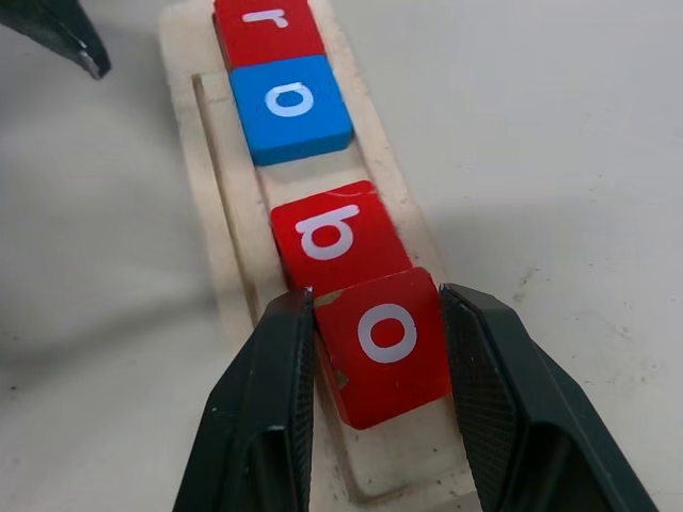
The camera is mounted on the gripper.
Depth to the wooden tray located at 226,280, please. Give it in cm. Leave out the unit.
12
Depth to the surface at 404,260, please. Give it in cm. Leave out the unit.
11
Depth to the surface at 377,361, please. Give it in cm. Leave out the unit.
9
Depth to the surface at 336,387, please. Give it in cm. Leave out the unit.
9
Depth to the surface at 544,238, please. Give it in cm. Leave out the unit.
13
Depth to the surface at 301,124, please. Give it in cm. Leave out the unit.
12
Estimate the distance that separates the wooden tray located at 226,280 and the surface at 377,361. Give it in cm. Leave out the unit.
5
What's the 3D distance the surface at 336,387 to the surface at 349,126 (cm)? Leave out the unit.
8
